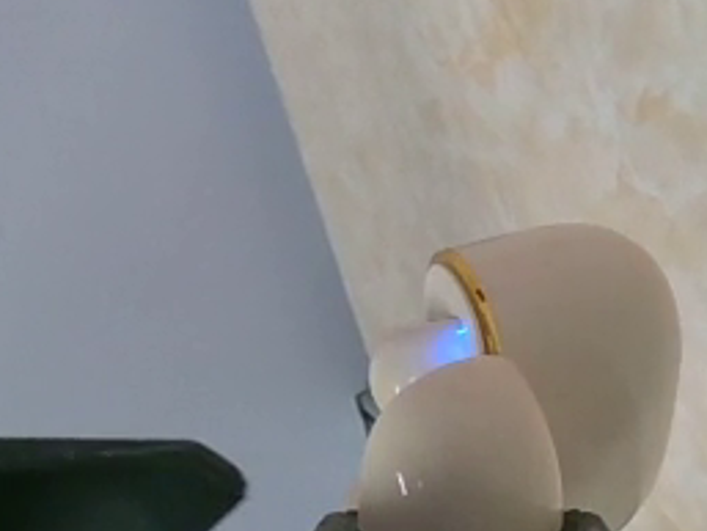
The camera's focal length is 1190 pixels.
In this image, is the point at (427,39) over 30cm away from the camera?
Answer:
yes
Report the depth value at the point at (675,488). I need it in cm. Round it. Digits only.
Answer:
38
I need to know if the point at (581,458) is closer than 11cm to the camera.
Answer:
no
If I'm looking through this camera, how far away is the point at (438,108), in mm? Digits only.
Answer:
469
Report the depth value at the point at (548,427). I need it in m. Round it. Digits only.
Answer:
0.14
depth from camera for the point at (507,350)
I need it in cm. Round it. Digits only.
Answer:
14
